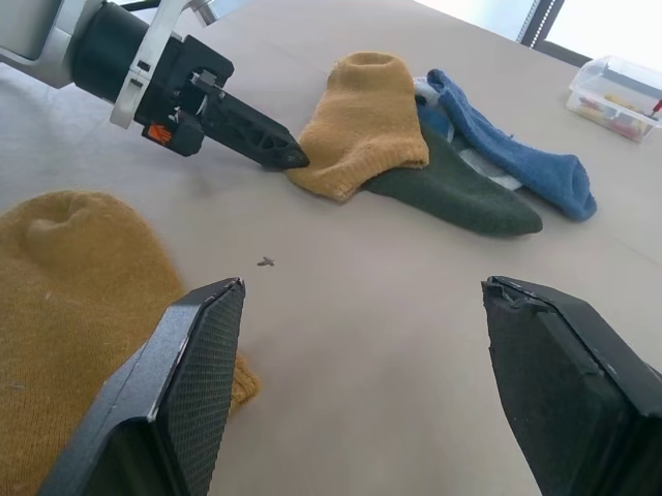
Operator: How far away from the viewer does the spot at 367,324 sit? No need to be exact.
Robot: In this image, the depth of the spot at 367,324 is roughly 8 inches.
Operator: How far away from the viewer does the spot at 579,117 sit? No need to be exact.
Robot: In this image, the depth of the spot at 579,117 is roughly 17 inches.
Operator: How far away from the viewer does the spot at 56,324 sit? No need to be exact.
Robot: In this image, the depth of the spot at 56,324 is roughly 6 inches.
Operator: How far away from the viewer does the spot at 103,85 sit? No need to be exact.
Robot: In this image, the depth of the spot at 103,85 is roughly 9 inches.
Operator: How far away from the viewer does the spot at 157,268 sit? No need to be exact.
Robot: In this image, the depth of the spot at 157,268 is roughly 7 inches.
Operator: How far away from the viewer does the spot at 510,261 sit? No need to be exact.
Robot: In this image, the depth of the spot at 510,261 is roughly 10 inches.
